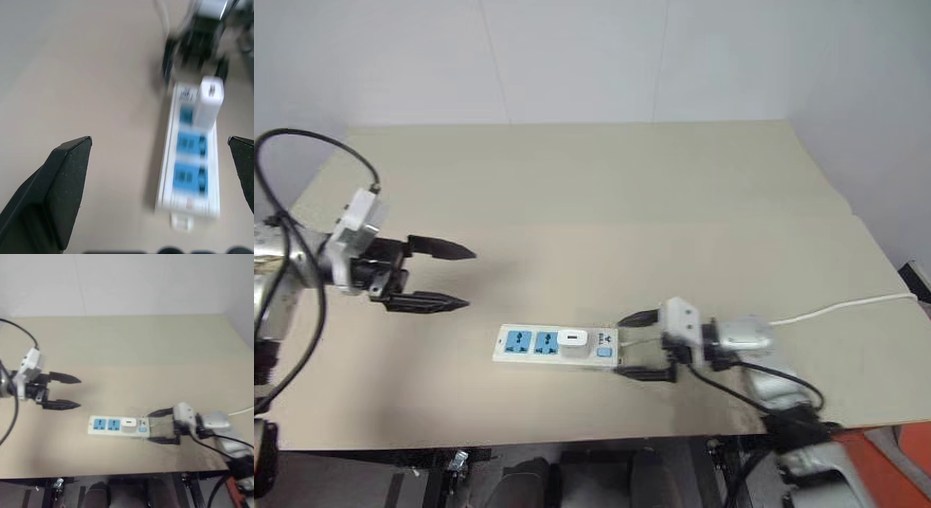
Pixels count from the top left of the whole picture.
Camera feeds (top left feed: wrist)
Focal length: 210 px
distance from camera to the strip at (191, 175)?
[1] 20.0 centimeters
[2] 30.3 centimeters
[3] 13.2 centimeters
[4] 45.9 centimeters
1
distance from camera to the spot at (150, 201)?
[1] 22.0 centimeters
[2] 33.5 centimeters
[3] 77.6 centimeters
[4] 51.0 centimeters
1
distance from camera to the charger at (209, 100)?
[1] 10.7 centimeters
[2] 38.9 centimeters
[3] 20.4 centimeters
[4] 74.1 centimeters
3
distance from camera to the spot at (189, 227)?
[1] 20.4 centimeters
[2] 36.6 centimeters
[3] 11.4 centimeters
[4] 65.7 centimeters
1
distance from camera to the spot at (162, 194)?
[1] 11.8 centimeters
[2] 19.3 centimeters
2
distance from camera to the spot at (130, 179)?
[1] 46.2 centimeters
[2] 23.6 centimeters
2
